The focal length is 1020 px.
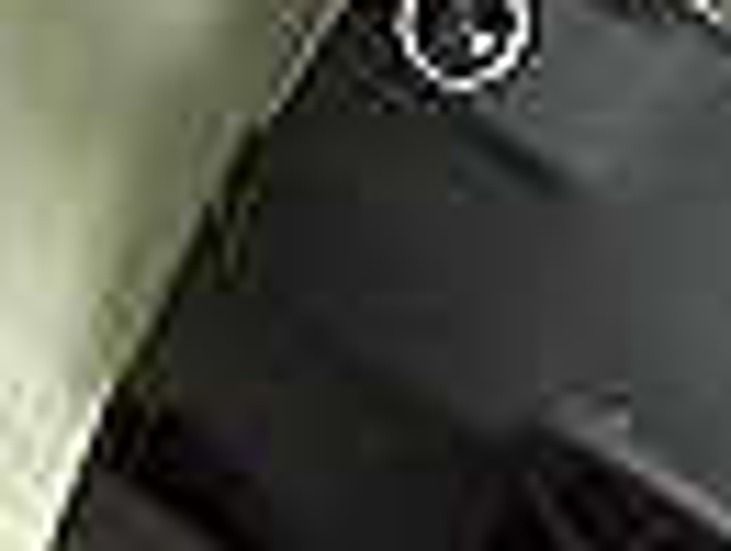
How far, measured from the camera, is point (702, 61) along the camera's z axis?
41.6 cm

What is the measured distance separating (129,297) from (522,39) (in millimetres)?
568

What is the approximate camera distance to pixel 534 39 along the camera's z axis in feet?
1.407

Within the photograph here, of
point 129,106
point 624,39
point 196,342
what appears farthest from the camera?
point 129,106

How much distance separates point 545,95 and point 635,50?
4.1 cm

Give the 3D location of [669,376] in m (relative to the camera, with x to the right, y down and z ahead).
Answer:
(0.138, 0.046, 0.472)

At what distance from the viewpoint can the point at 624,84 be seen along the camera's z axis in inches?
16.86

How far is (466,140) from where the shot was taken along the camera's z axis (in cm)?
45.8

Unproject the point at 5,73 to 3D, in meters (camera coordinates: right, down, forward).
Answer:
(-0.297, -0.168, 0.825)

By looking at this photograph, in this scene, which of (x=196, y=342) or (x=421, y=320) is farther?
(x=196, y=342)

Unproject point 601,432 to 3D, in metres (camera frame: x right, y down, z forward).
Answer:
(0.112, 0.076, 0.492)

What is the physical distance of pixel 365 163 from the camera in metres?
0.478

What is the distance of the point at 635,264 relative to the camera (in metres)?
0.458

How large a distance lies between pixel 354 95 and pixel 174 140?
0.383 metres

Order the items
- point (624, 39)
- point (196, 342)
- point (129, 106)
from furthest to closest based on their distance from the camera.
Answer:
point (129, 106)
point (196, 342)
point (624, 39)

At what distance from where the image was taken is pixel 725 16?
0.408 meters

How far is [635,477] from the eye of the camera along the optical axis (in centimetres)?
49.0

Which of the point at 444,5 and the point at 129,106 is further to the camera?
the point at 129,106

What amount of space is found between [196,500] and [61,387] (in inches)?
15.12

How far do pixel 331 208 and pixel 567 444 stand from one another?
162 millimetres

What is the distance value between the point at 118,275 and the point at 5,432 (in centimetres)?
26.3

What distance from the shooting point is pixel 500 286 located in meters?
0.481
